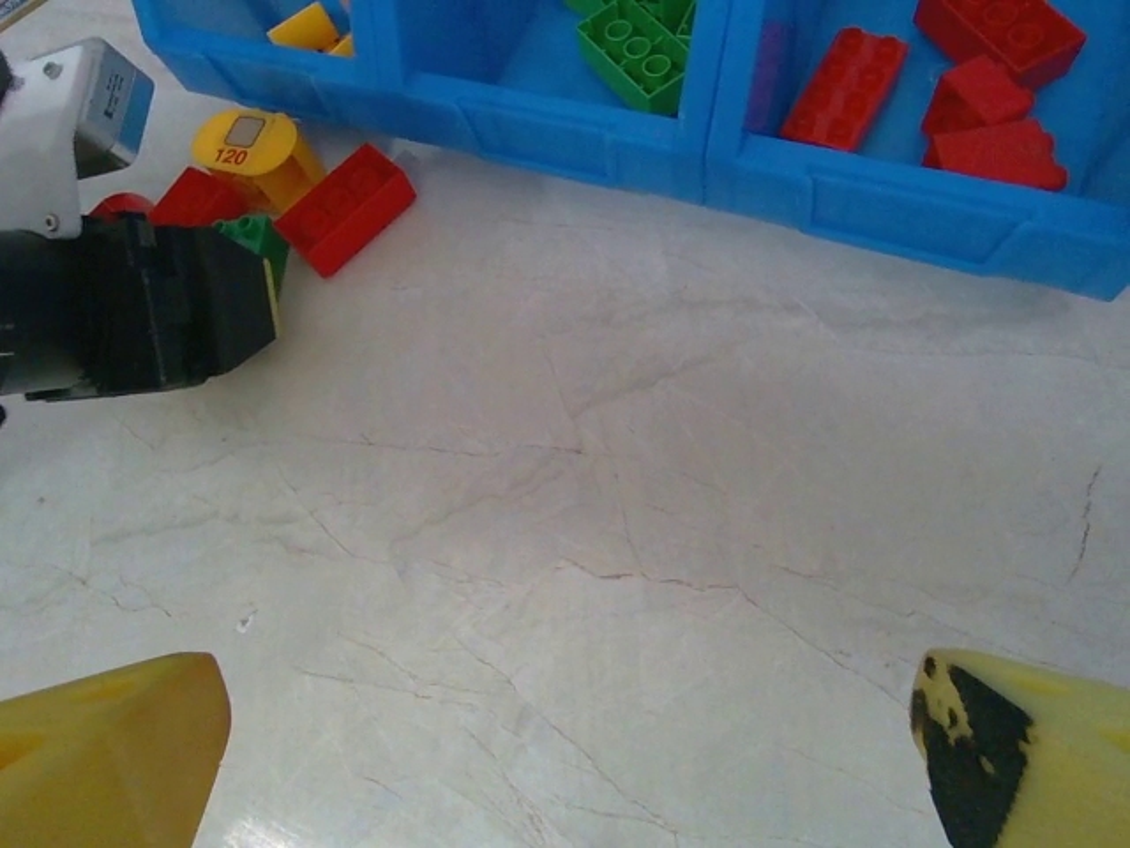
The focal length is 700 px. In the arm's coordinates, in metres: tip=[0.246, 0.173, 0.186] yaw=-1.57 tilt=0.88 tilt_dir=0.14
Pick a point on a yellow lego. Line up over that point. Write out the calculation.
Yellow lego: at (253, 149)
Going straight down, the gripper lands at: (650, 709)
Gap right in the image ≈ -0.182 m
Gap up in the image ≈ 0.265 m
Image right, in the arm's axes = (cos(yaw), sin(yaw)) = (cos(-1.57), sin(-1.57)) = (0.001, -1.000)
Image up, in the arm's axes = (-sin(yaw), cos(yaw)) = (1.000, 0.001)
Move = gap right × image right + gap up × image up = -0.182 × (0.001, -1.000) + 0.265 × (1.000, 0.001) = (0.265, 0.182) m
New position = tip + move = (0.246, 0.173) + (0.265, 0.182) = (0.511, 0.355) m
Length of the move = √(0.265² + 0.182²) = 0.321 m
Lined up before moving (within 0.02 m)? 0.321 ≥ 0.02, so no
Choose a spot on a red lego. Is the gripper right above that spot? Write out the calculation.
Red lego: at (837, 106)
Going straight down, the gripper lands at: (650, 709)
Gap right in the image ≈ 0.098 m
Gap up in the image ≈ 0.239 m
Image right, in the arm's axes = (cos(yaw), sin(yaw)) = (cos(-1.57), sin(-1.57)) = (0.001, -1.000)
Image up, in the arm's axes = (-sin(yaw), cos(yaw)) = (1.000, 0.001)
Move = gap right × image right + gap up × image up = 0.098 × (0.001, -1.000) + 0.239 × (1.000, 0.001) = (0.239, -0.098) m
New position = tip + move = (0.246, 0.173) + (0.239, -0.098) = (0.485, 0.075) m
Length of the move = √(0.239² + (-0.098)²) = 0.258 m
Lined up (within 0.02 m)? 0.258 ≥ 0.02, so no
